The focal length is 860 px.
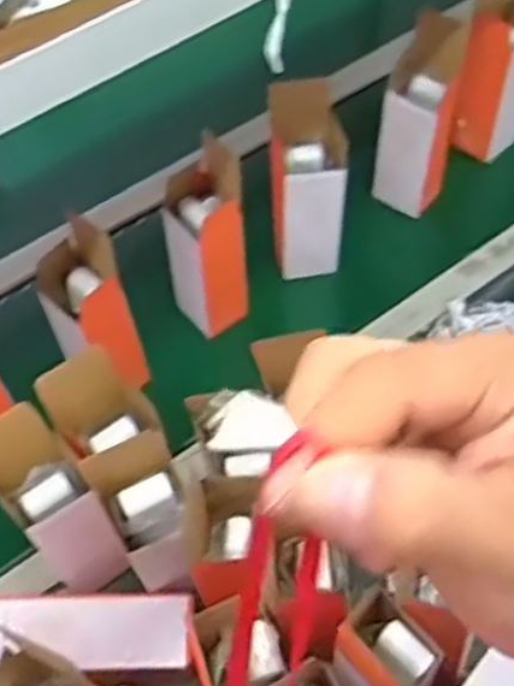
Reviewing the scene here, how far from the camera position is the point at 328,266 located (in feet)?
3.357

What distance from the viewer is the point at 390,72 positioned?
0.929 m

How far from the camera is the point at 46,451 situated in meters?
0.696

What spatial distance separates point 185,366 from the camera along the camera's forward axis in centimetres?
108.4

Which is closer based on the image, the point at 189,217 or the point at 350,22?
the point at 189,217

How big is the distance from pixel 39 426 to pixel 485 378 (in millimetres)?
525

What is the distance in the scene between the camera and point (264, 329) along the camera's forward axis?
1.089 m

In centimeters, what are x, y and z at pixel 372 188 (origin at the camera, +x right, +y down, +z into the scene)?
(14.3, -19.3, 105.8)

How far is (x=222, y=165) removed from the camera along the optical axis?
82.1cm

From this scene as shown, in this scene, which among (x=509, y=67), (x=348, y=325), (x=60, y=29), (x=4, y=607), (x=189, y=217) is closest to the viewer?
(x=60, y=29)

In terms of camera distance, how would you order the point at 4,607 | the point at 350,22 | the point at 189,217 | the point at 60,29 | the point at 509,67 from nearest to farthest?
the point at 60,29 < the point at 4,607 < the point at 189,217 < the point at 509,67 < the point at 350,22

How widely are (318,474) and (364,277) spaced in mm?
904

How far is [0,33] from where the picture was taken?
432 millimetres

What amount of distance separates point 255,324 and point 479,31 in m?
0.436

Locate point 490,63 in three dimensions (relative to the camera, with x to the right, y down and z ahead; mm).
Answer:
(274, -330, 998)

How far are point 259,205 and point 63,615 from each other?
492mm

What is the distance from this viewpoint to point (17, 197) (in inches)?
45.73

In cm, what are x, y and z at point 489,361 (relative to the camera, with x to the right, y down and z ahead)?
(6.2, 0.5, 22.9)

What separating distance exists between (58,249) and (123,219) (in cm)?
7.1

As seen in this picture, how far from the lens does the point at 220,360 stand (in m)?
1.086

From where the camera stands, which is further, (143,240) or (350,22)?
(350,22)

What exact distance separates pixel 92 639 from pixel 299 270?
46.7 cm

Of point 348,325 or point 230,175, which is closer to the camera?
point 230,175
